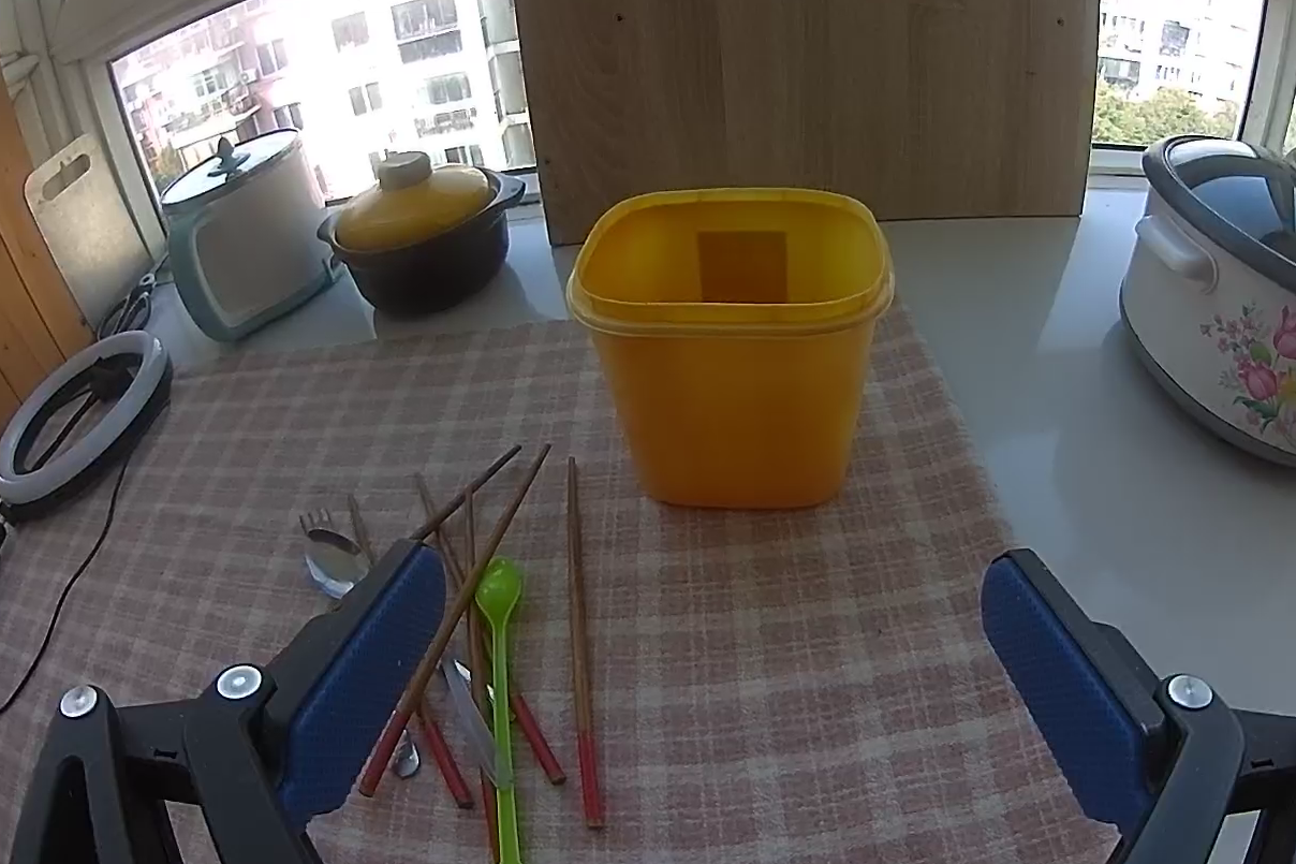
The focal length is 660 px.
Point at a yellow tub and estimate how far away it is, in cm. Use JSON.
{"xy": [730, 312], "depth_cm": 26.2}
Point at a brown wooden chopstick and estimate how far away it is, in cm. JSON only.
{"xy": [574, 521], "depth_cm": 35.5}
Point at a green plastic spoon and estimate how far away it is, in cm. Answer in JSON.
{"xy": [502, 584], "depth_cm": 30.8}
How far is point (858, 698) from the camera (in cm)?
26.3
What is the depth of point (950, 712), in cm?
25.0
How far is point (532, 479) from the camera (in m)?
0.380
